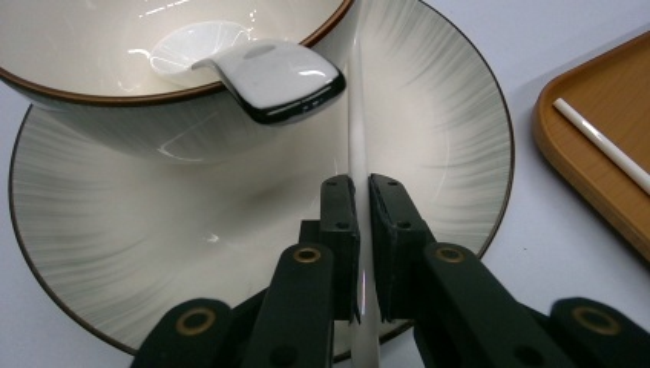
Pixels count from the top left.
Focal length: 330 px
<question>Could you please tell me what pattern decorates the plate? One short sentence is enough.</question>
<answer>The plate has soft grey-green streaks fanning out towards its dark rim.</answer>
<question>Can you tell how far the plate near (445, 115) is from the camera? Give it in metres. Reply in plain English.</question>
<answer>0.142 metres or so.</answer>
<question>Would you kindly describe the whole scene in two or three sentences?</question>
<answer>A black gripper holds a slim white stick, which looks like a chopstick, over a large plate on a pale table. A bowl sits on the plate with a white, black-edged spoon resting in it. To the right is part of a brown tray with another white stick on it.</answer>
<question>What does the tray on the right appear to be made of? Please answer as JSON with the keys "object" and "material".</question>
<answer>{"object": "tray", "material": "wood"}</answer>
